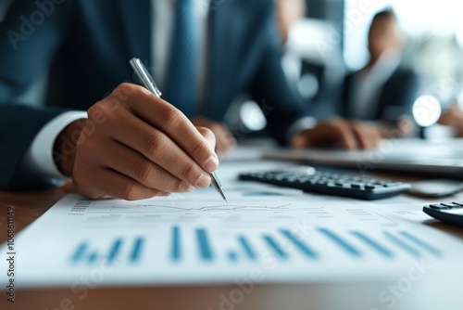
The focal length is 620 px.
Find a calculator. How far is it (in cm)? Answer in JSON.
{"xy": [328, 182], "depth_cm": 55.0}
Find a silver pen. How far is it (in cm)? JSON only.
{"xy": [156, 90], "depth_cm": 51.1}
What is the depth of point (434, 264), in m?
0.363
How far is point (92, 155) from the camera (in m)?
0.498
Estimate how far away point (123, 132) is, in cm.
47.8
